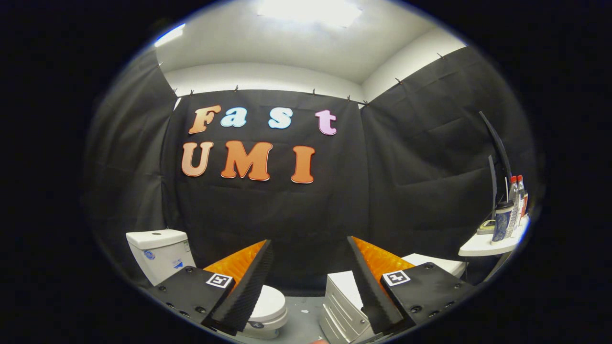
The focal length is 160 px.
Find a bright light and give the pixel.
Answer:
[311, 12]

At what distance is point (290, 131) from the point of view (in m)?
1.316

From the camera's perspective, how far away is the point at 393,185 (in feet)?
3.659

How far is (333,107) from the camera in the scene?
4.809ft

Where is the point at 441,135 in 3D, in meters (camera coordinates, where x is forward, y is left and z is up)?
(0.732, -0.862, 0.324)

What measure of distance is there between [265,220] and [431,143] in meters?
1.385

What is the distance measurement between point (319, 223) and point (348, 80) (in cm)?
258.1

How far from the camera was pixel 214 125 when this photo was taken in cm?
119.7

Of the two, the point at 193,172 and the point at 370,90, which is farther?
the point at 370,90

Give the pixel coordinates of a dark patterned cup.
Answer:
(503, 220)

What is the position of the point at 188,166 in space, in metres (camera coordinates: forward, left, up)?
(1.089, 1.108, 0.118)

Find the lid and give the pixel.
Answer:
(268, 303)

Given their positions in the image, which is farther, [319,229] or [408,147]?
[319,229]

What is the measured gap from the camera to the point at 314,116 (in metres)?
1.396

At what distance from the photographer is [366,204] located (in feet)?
4.268

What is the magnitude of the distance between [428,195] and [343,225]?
2.400 feet

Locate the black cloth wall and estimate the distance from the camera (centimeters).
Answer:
[296,215], 119.3 centimeters

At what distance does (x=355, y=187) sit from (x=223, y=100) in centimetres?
167.0

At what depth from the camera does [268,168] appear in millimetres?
1217

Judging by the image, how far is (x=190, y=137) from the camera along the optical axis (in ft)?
3.724

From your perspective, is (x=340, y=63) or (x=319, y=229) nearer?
(x=319, y=229)
